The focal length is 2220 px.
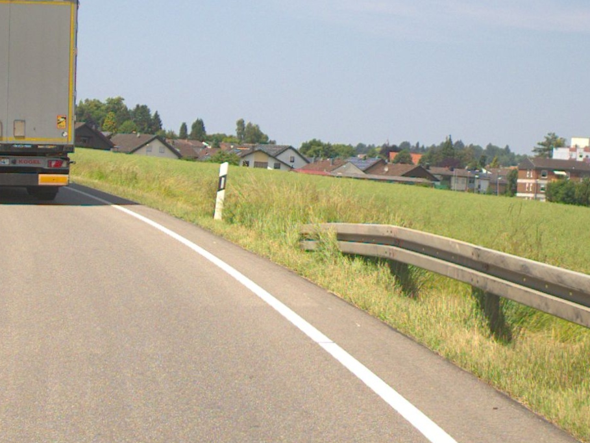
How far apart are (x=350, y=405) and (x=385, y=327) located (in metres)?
4.93

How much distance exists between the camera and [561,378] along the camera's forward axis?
42.8 ft

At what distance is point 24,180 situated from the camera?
1596 inches

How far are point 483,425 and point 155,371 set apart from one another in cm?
298

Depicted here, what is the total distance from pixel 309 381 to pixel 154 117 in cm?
2748

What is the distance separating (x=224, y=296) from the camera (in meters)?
20.1

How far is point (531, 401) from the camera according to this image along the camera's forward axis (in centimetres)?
1292

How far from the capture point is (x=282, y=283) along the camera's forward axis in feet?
72.1

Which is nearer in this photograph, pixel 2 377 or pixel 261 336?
pixel 2 377

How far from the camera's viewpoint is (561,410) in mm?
12237

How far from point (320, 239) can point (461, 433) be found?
48.9 feet

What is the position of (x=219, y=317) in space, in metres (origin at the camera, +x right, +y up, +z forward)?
(-0.61, -0.78, 18.14)

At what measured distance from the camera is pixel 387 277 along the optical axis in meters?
21.1

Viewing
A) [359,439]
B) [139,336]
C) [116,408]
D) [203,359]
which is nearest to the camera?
[359,439]

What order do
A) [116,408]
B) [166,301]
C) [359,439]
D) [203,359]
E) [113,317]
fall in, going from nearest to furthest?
[359,439] → [116,408] → [203,359] → [113,317] → [166,301]

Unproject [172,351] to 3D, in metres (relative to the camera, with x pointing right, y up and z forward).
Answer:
(-0.84, -0.89, 15.32)

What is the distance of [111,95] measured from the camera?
4043cm

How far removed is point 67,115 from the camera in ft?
133

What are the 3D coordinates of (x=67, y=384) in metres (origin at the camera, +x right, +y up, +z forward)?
(-1.36, -0.96, 13.24)

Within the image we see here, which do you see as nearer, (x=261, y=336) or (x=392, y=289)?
(x=261, y=336)

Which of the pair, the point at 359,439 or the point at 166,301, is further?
the point at 166,301

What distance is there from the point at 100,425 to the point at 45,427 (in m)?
0.29

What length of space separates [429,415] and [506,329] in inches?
177
